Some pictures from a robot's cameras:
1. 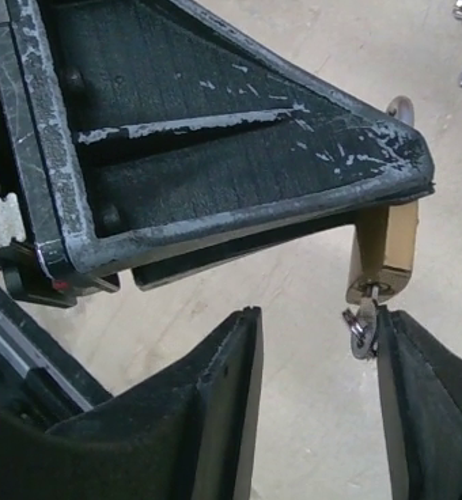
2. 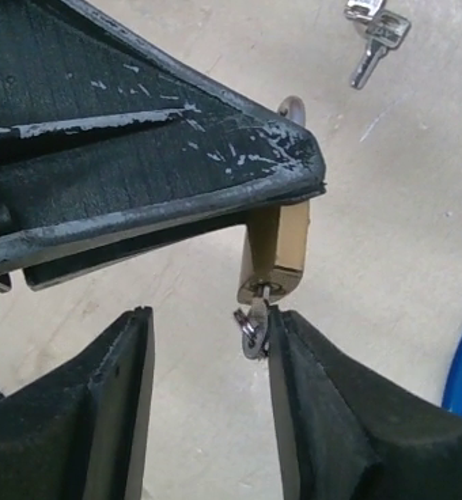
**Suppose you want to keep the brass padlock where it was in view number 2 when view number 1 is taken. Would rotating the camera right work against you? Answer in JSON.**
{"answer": "no"}

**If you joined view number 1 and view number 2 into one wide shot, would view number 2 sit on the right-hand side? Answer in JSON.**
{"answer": "yes"}

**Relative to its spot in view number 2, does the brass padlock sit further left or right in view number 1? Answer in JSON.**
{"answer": "right"}

